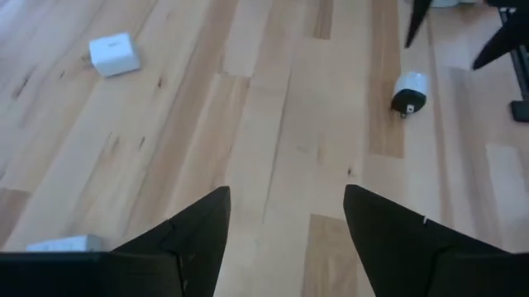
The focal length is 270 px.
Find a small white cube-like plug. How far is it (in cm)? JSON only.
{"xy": [114, 56], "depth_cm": 29.5}
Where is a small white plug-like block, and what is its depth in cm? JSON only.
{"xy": [83, 242], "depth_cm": 21.6}
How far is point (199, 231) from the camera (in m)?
0.07
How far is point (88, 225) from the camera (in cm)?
24.3
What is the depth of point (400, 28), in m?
0.36
